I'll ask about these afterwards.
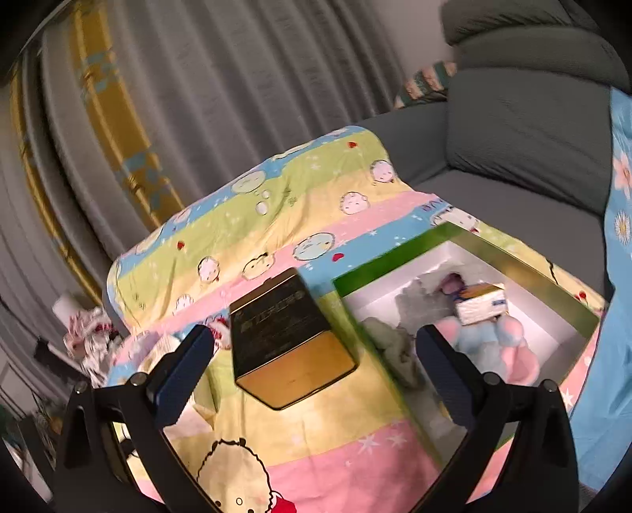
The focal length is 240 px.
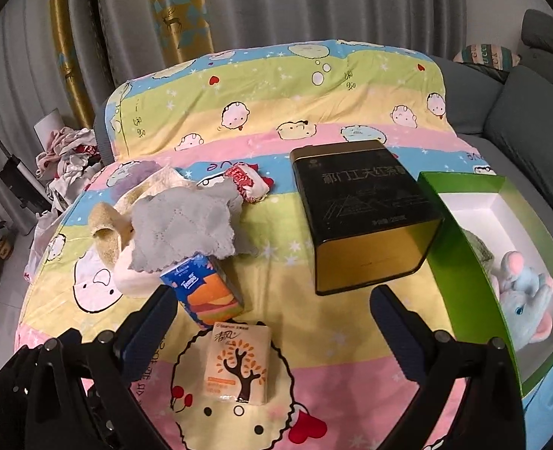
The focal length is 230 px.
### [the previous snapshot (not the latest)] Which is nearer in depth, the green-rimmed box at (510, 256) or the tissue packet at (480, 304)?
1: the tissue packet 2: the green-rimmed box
1

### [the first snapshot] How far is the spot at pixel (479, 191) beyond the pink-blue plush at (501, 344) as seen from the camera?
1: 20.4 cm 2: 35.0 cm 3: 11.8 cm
2

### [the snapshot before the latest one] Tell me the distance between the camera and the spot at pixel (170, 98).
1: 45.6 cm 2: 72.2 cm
2

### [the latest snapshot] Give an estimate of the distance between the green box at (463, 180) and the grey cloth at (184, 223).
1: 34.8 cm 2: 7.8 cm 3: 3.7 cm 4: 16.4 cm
1

